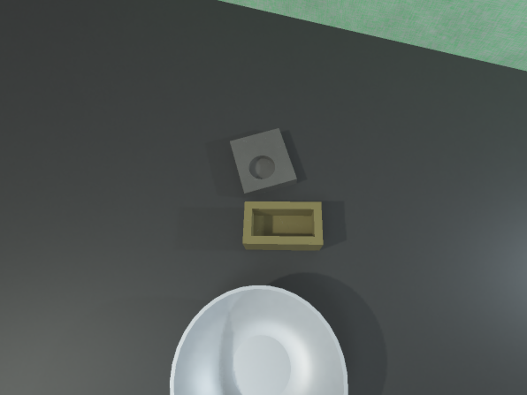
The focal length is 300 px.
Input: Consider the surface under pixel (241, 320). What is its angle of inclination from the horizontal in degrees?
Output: 36
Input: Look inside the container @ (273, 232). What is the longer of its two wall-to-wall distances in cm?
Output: 6
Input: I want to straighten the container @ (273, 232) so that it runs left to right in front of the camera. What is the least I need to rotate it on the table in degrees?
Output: 2
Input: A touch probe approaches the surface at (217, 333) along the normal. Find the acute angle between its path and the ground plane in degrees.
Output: 46
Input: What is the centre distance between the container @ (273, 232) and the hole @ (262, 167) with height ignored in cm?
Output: 7
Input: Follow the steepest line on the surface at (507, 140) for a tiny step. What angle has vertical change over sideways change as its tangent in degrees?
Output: 0
